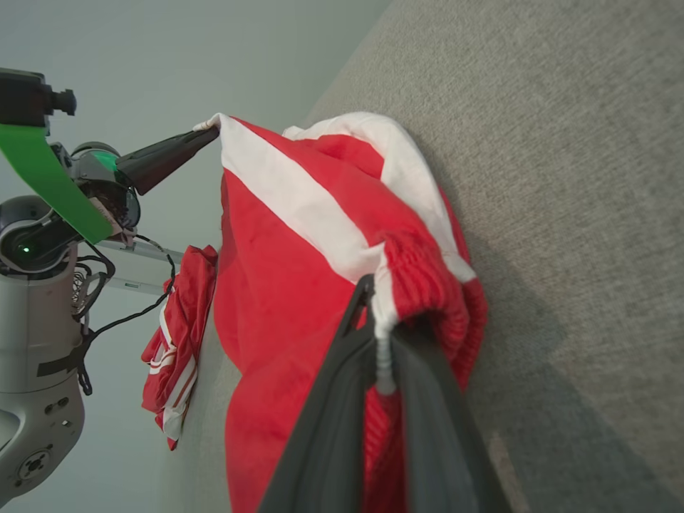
Q: Please identify which of the point at [145, 113] and the point at [559, 261] is nearest the camera.
A: point at [559, 261]
Q: Could you estimate how far the point at [149, 125] is from the camera? I need it in mm. No need to be exact.
A: 665
Q: Q: distance between the point at [630, 52] and the point at [97, 128]? I need it in mm. No need to be exact.
A: 805
Q: Compare the depth of the point at [164, 226] and the point at [192, 338]; which is closer to the camera?
A: point at [192, 338]
Q: Of the two, the point at [97, 128] and the point at [630, 52], which is closest to the camera?
A: point at [630, 52]
Q: how far is the point at [145, 113] from the point at [164, 226] in real life
I need it in mm. No need to be exact.
A: 338
